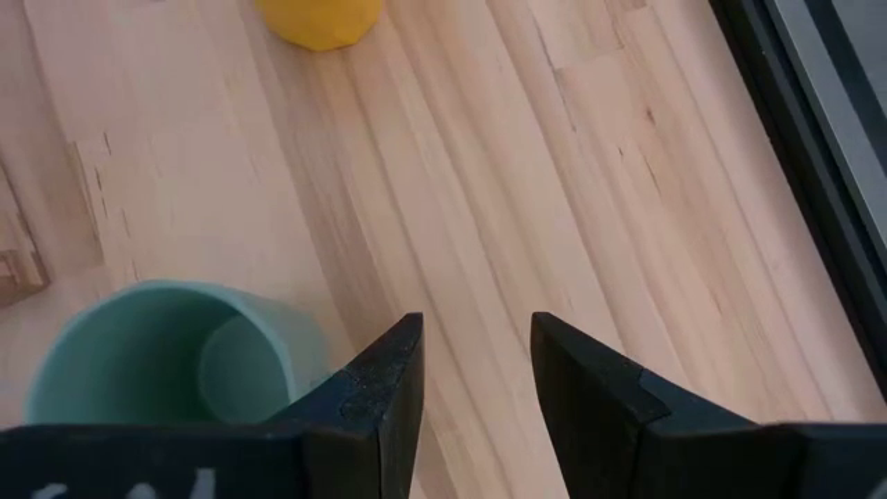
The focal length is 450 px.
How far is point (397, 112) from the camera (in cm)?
26.1
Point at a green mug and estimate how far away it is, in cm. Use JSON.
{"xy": [186, 352], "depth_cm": 21.9}
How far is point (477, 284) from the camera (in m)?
0.252
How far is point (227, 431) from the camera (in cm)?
3.5
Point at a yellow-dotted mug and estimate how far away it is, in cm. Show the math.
Pixel: (325, 25)
Edge pixels: (269, 25), (372, 25)
Size in pixels = 372 - 269 = 103 px
Physical size ≈ 5.6 cm
Depth = focal length × physical size / size in pixels = 450 × 5.6 / 103 = 24.5 cm
